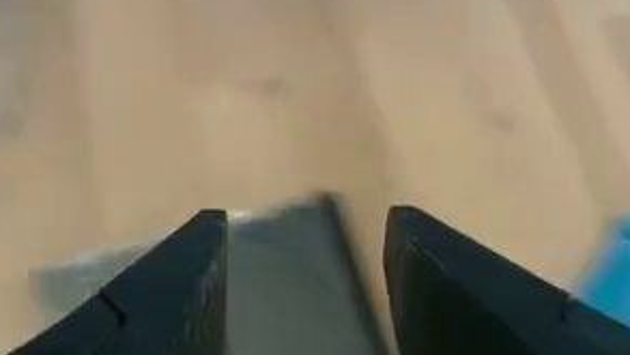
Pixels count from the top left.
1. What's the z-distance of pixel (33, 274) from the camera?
30.0 cm
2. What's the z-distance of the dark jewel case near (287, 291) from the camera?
32.0 cm
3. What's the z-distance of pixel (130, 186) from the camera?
32.2 cm
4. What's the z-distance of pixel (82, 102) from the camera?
33.1 cm
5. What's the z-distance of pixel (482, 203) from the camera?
35.5 cm
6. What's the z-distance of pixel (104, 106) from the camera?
33.3 cm
